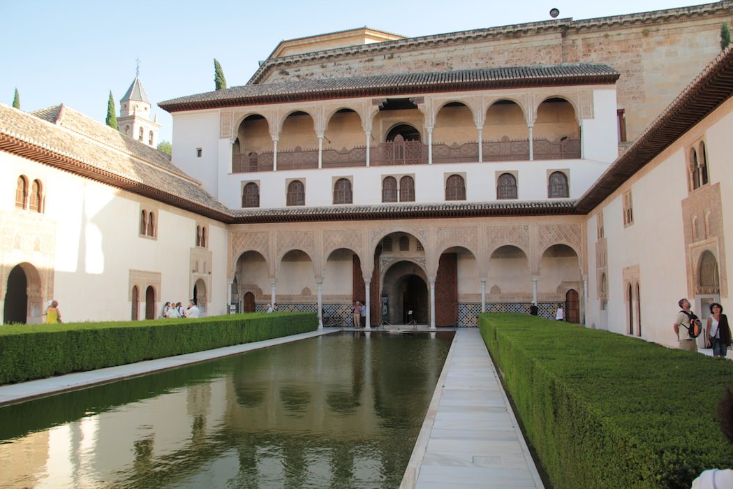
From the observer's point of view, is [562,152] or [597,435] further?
[562,152]

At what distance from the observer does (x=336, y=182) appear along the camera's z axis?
2511cm

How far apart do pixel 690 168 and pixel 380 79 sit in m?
15.6

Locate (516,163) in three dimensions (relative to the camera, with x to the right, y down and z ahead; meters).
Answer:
(5.79, -3.10, 23.59)

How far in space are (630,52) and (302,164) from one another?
16.5 metres

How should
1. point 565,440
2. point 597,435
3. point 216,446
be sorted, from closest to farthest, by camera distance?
point 597,435 < point 565,440 < point 216,446

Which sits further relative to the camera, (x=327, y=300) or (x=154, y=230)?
(x=327, y=300)

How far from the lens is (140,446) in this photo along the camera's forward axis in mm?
5699

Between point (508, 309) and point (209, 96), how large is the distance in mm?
15405

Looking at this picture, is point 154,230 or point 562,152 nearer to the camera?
point 154,230

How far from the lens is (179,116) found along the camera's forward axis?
26875 mm

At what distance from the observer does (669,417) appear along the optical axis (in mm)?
2779

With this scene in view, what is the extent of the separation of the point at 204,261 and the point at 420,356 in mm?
11744

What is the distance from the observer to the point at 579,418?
127 inches

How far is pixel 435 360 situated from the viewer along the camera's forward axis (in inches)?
511

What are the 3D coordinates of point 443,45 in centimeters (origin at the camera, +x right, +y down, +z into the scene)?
(403, -1041, 3203)

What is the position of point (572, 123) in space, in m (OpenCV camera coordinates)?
(8.52, -4.97, 25.31)

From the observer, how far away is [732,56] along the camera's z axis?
8750mm

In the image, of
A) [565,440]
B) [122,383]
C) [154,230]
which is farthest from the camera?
[154,230]

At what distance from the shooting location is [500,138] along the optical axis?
2553cm

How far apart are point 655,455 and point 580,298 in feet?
73.1

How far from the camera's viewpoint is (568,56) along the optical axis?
29875 mm

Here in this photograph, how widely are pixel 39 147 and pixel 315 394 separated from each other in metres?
9.31
